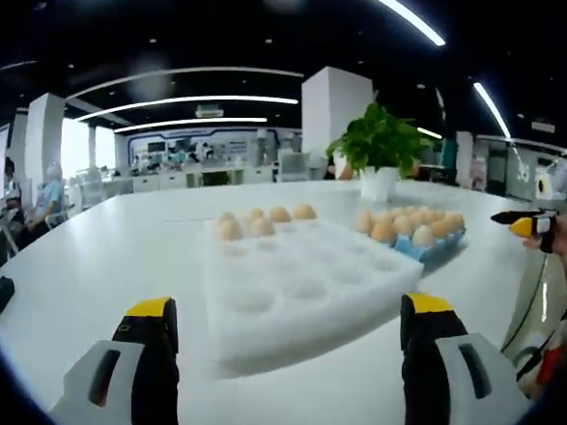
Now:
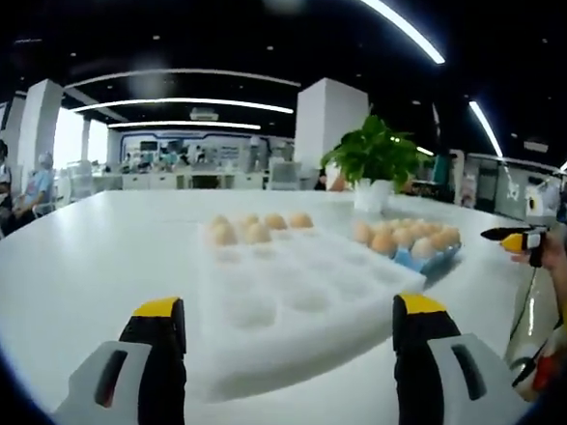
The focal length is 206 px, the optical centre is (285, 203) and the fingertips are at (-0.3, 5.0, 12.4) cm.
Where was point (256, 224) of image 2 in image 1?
[260, 218]
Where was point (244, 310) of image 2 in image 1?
[247, 299]
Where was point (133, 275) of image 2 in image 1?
[146, 274]
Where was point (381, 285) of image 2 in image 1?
[380, 274]
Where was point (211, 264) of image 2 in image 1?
[217, 259]
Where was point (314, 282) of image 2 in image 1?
[315, 273]
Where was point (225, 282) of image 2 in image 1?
[230, 276]
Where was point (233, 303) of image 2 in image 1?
[237, 295]
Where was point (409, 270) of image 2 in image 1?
[408, 259]
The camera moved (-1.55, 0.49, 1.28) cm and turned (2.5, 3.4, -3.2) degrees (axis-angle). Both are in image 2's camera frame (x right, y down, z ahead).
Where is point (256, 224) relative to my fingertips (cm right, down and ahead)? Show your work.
In image 1: (260, 218)
Lens distortion: too large to triangulate
Depth ≈ 30.9 cm
Right of the camera = (x - centre x) · depth / focal length = (256 - 285) · 30.9 / 206 = -4.3 cm
Down from the camera = (y - centre y) · depth / focal length = (224 - 203) · 30.9 / 206 = 3.1 cm
Offset = (right, down, depth) - fingertips = (-4.3, 3.1, 30.9) - (-0.3, 5.0, 12.4) = (-4.0, -1.9, 18.5) cm
Would closing now pinch that exact spot? no
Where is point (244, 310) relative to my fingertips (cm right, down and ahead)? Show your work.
In image 1: (247, 299)
Lens distortion: large, but it has little effect on this depth
Corrected for the turn = (247, 299) rotated by (-2.5, -3.4, 3.2) degrees = (227, 309)
Disparity in x = 227 - 244 = -17 px
Pixels from centre = 227 - 285 = -58 px
Depth = (focal length · move right - pixels from centre · move ahead) / disparity = (206 · (-1.55) - (-58) · 1.28) / (-17) = (-319.3 - (-74.24)) / (-17) = -245.06 / (-17) = 14.4 cm
Right of the camera ≈ -3.2 cm
Down from the camera ≈ 8.4 cm
Offset = (right, down, depth) - fingertips = (-3.2, 8.4, 14.4) - (-0.3, 5.0, 12.4) = (-2.9, 3.4, 2.0) cm
Would closing now pinch that exact spot? no
